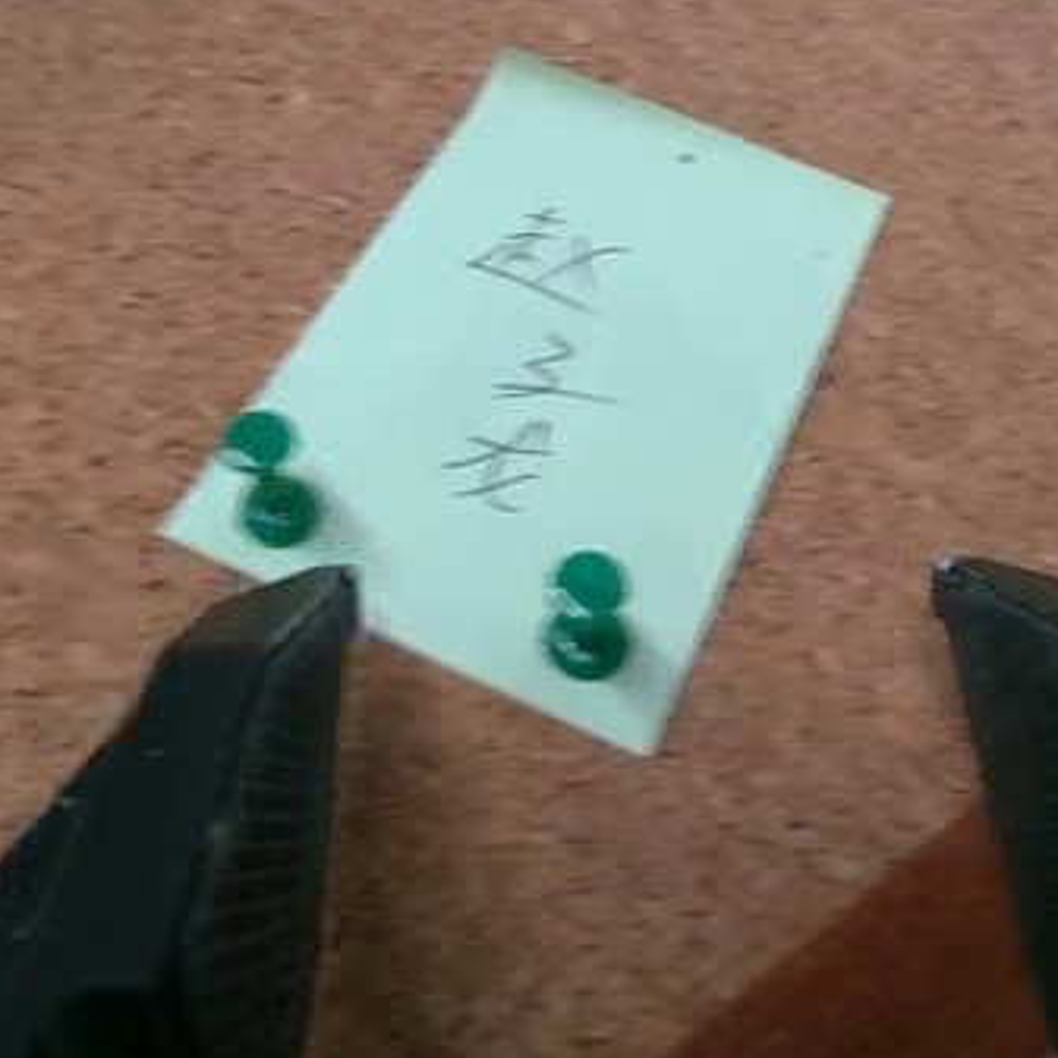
### Am I right that the green note is wider than 1.1 inches? Format: JSON
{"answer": true}

